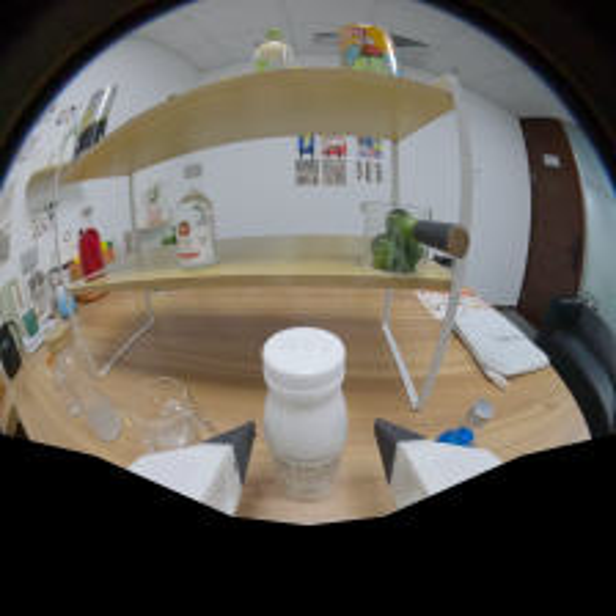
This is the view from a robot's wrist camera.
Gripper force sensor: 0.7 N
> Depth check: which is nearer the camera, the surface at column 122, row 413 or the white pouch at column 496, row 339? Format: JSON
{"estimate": "surface at column 122, row 413"}
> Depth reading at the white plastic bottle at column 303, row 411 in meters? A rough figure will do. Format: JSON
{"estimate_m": 0.10}
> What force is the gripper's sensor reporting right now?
0.7 N
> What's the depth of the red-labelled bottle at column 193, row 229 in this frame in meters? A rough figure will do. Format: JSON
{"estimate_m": 0.18}
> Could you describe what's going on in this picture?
A gripper's two jaws sit on either side of a white bottle on a round wooden table. Behind it stands a two-level shelf holding bottles, a colourful can and a clear jug of green items, with glassware on the left of the table and a pale pouch on the right. The room has white walls with printed pictures, and a dark brown door at the right.
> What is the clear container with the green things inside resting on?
The lower shelf of the rack
